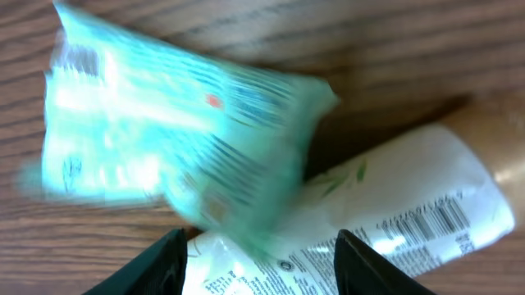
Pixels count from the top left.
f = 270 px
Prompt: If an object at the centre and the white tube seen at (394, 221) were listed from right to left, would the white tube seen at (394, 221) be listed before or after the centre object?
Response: Before.

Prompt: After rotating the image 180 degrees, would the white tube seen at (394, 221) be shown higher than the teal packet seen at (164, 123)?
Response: Yes.

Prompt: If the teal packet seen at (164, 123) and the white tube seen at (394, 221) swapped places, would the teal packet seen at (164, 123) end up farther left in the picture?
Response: No.

